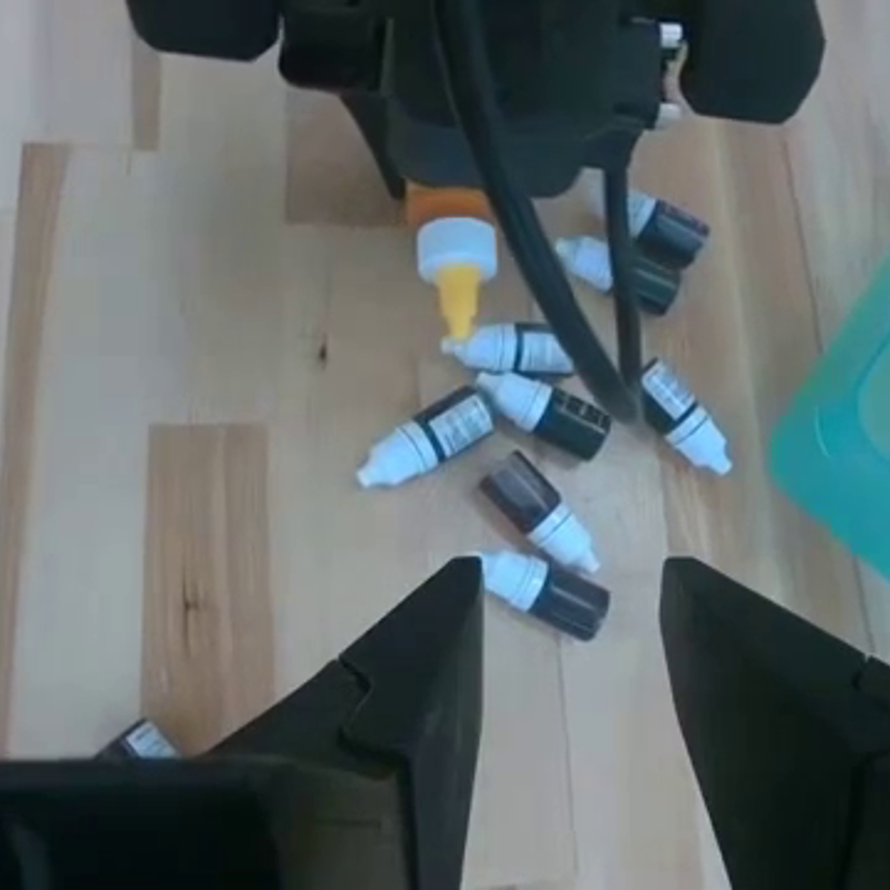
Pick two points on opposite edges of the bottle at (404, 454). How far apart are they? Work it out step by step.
Real size ≈ 4.9 cm
Edges: (359, 483), (485, 404)
Size in pixels = √((485 - 359)² + (483 - 404)²) = 149 px
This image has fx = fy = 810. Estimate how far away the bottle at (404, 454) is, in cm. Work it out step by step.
Distance = focal length · real size / size in pixels = 810 · 4.9 / 149 = 26.6 cm
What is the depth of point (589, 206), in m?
0.317
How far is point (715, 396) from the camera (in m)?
0.310
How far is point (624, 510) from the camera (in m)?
0.291
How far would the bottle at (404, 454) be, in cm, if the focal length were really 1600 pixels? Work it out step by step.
Distance = focal length · real size / size in pixels = 1600 · 4.9 / 149 = 52.6 cm
